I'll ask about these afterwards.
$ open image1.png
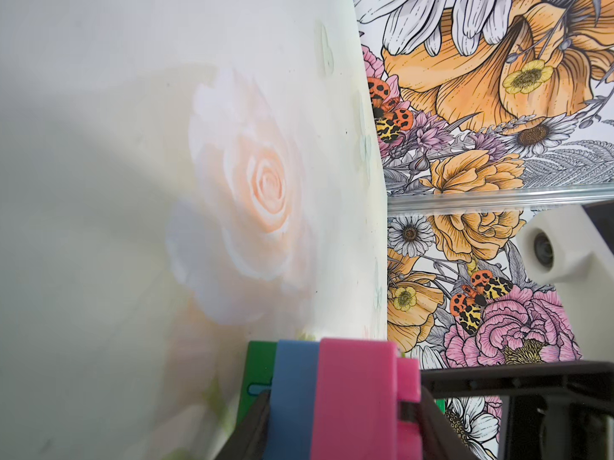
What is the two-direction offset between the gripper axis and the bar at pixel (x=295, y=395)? 0.014 m to the left, then 0.016 m up
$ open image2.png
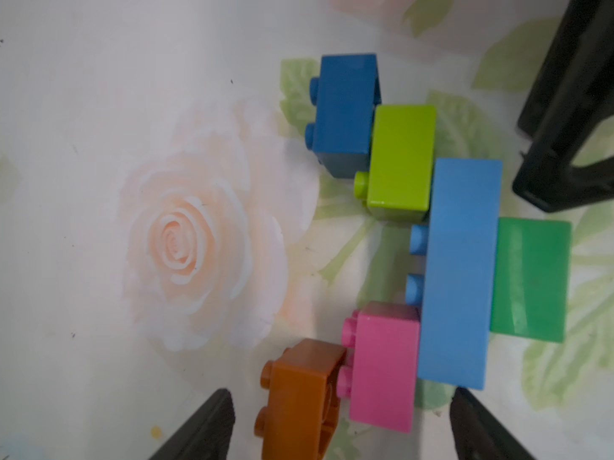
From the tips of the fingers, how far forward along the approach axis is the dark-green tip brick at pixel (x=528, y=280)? 0.009 m
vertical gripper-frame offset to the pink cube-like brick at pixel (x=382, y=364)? 0.014 m up
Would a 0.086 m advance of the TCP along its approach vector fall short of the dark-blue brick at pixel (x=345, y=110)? Nope
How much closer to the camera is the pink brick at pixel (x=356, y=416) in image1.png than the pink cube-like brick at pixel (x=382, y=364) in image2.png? 0.020 m
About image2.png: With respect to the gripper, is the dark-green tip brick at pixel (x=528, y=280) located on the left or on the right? Right
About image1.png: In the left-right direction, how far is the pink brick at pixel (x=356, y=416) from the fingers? 0.003 m to the right
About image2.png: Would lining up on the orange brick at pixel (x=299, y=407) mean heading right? Nope
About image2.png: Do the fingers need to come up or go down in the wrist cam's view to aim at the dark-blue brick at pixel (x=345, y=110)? Up
